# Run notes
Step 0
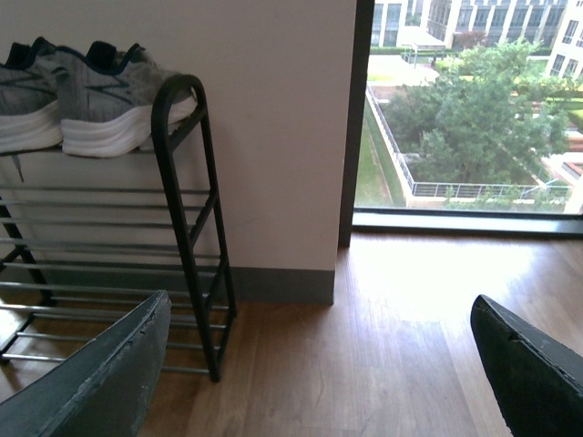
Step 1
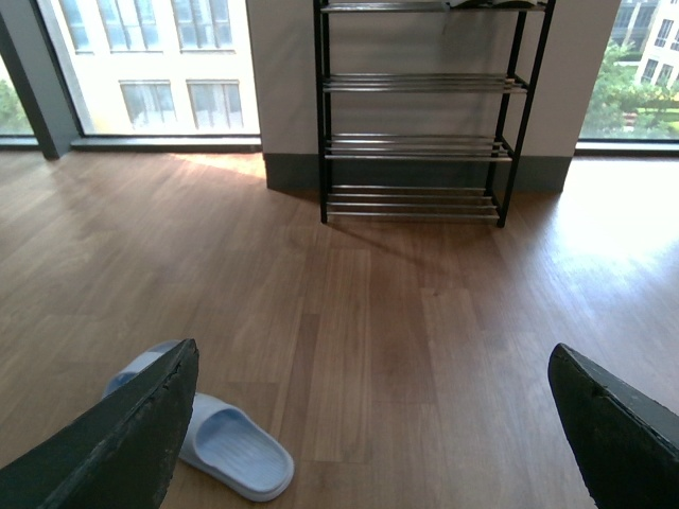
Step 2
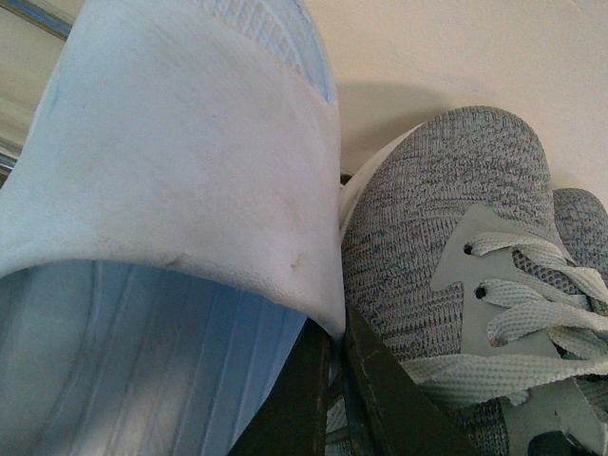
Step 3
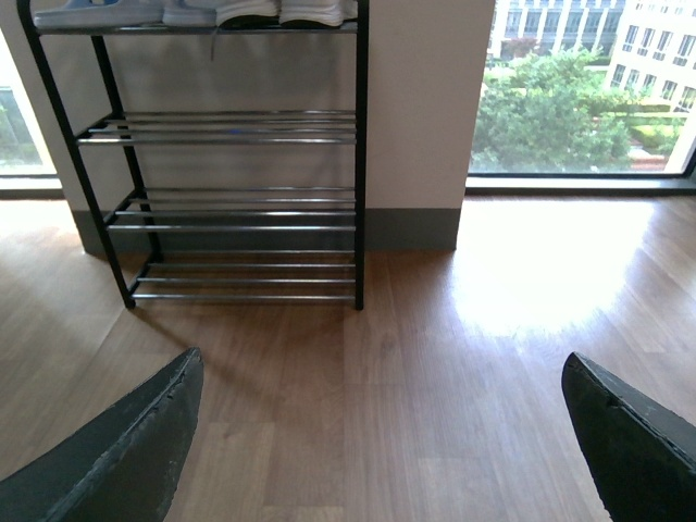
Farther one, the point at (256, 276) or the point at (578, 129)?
The point at (578, 129)
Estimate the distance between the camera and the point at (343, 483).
60.3 cm
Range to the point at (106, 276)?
102.7 cm
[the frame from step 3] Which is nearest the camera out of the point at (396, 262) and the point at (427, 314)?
The point at (427, 314)
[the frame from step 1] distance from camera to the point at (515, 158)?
117.0 cm
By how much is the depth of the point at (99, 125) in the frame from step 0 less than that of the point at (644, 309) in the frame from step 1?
43.8 cm
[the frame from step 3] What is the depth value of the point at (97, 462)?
6.4 cm
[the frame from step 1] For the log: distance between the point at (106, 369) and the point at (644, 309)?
107.3 cm
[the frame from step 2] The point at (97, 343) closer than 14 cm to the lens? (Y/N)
Y
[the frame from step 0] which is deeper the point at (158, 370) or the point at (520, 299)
The point at (520, 299)
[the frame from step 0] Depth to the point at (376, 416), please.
68.5 cm
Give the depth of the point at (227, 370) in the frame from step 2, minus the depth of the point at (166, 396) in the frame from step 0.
-59.7 cm
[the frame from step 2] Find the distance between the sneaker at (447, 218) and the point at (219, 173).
7.8 cm
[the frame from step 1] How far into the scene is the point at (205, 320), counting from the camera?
86.2 cm
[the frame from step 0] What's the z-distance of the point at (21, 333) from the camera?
81.8 cm
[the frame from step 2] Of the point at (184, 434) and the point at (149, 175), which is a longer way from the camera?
The point at (184, 434)
